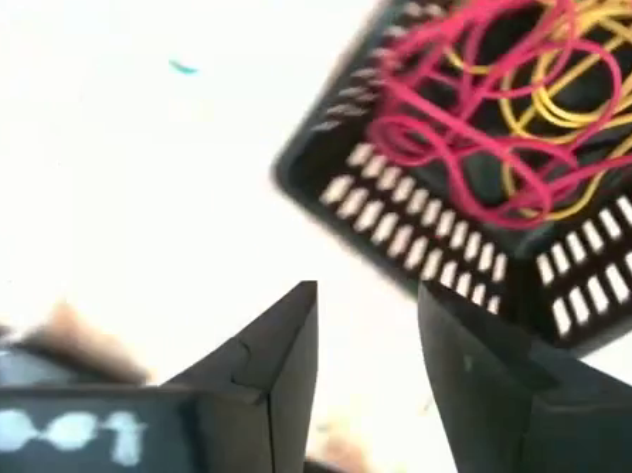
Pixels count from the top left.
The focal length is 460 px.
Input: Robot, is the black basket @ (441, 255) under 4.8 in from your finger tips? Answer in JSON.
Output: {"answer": true}
